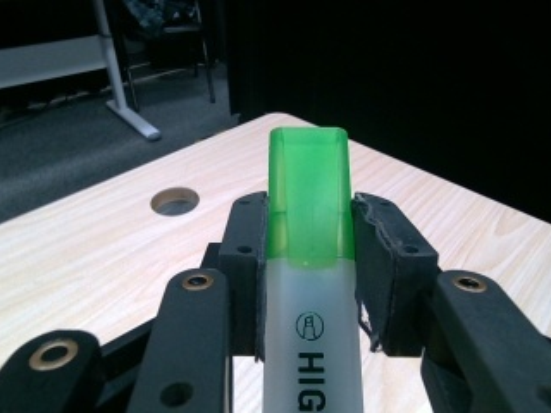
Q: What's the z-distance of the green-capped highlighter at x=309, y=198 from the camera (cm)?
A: 10.5 cm.
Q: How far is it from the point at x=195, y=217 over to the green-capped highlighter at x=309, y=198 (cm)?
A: 28.3 cm.
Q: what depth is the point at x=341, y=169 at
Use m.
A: 0.112 m.
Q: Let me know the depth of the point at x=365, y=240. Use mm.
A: 92 mm.
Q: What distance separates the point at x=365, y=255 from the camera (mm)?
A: 92 mm.
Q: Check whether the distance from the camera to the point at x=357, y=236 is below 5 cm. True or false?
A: False.
